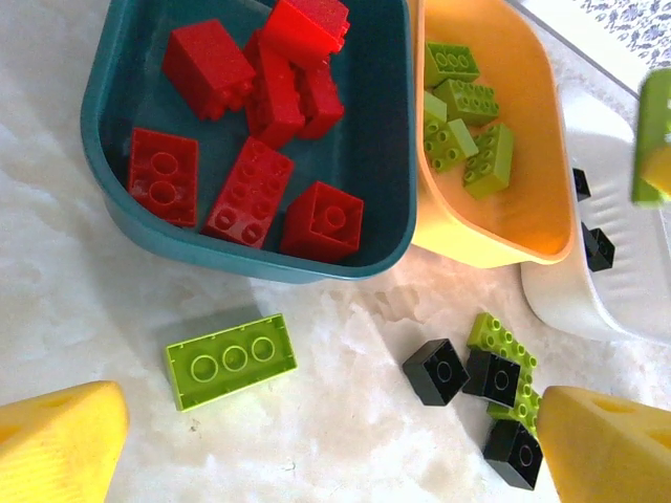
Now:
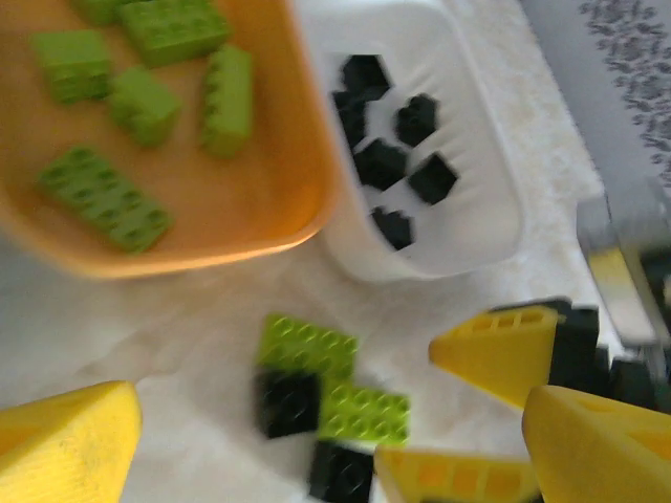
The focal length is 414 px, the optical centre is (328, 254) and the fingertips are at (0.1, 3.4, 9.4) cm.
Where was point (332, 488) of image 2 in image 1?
[514, 455]
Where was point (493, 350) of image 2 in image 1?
out of view
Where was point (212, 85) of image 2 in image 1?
[487, 145]
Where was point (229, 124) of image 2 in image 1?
[497, 174]
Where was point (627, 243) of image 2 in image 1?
out of view
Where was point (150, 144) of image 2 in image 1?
[441, 170]
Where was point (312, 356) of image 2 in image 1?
[509, 355]
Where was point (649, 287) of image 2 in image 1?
out of view
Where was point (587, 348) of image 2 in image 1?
out of view
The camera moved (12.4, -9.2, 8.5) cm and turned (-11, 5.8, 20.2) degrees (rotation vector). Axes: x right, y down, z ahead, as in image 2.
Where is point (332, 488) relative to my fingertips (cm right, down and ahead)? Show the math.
Same point in image 1: (514, 455)
Lens distortion: small
Corrected for the turn = (514, 455) rotated by (11, -5.8, -20.2) degrees = (496, 299)
Parallax in y = 299 - 488 = -189 px
Pixels from centre = 299 - 254 = 45 px
Depth = (focal length * move down - pixels from centre * move ahead) / parallax = (414 * (-9.2) - 45 * 8.5) / (-189) = (-3808.8 - 382.5) / (-189) = -4191.3 / (-189) = 22.2 cm
Right of the camera = (x - centre x) * depth / focal length = (332 - 328) * 22.2 / 414 = 0.2 cm
Down from the camera = (y - centre y) * depth / focal length = (488 - 254) * 22.2 / 414 = 12.5 cm
Offset = (right, down, depth) - fingertips = (0.2, 12.5, 22.2) - (0.1, 3.4, 9.4) = (0.1, 9.1, 12.8) cm
Between the fingers? no
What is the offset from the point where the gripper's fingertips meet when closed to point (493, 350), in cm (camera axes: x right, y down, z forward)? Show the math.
Same point in image 1: out of view, so can't triangulate
Depth by eye ~ 20.0 cm
Right of the camera = (x - centre x) * depth / focal length = (493 - 328) * 20.0 / 414 = 8.0 cm
Down from the camera = (y - centre y) * depth / focal length = (350 - 254) * 20.0 / 414 = 4.6 cm
Offset = (right, down, depth) - fingertips = (8.0, 4.6, 20.0) - (0.1, 3.4, 9.4) = (7.9, 1.2, 10.6) cm
Between the fingers? no
